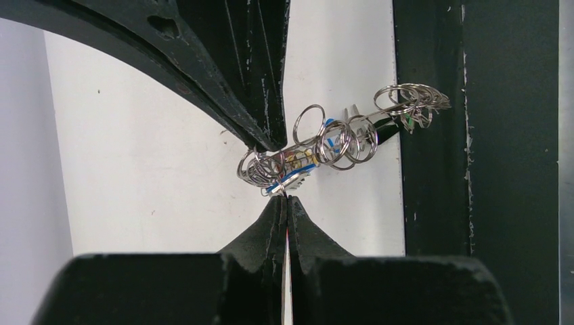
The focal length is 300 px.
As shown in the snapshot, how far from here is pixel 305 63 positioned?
346mm

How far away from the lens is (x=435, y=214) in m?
0.299

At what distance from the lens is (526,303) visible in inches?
10.61

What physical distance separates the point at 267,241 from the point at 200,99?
63 mm

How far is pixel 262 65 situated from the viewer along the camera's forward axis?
13.1cm

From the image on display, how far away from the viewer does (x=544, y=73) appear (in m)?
0.245

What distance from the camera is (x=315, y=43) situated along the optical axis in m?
0.337

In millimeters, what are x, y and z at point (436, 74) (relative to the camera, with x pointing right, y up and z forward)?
(141, 88, 283)

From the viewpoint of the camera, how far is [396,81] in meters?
0.301

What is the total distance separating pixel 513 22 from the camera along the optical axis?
0.820 feet

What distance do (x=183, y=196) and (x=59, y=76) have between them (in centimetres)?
40.3

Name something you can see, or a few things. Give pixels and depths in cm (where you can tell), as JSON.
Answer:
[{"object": "blue key", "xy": [292, 180]}, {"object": "black base strip", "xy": [473, 149], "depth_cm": 27.6}, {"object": "keyring", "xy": [342, 139]}]

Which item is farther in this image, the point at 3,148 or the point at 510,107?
the point at 3,148

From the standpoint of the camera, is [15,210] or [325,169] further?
[15,210]

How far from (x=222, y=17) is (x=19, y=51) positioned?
28.89 inches

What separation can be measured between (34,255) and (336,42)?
0.722 m

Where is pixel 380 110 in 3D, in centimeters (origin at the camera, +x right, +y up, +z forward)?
(9.4, 5.8, 31.1)

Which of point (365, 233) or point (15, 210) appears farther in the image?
point (15, 210)
